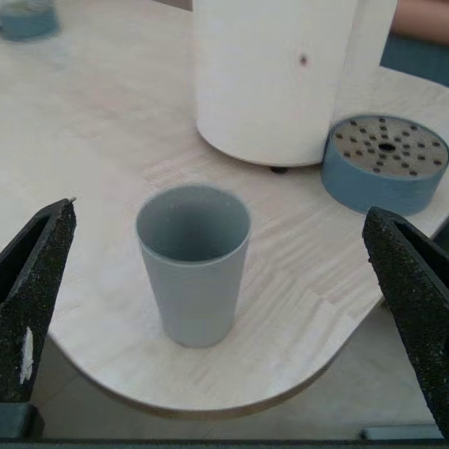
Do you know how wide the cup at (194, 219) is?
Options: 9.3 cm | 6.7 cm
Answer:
6.7 cm
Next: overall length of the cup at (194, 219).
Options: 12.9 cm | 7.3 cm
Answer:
12.9 cm
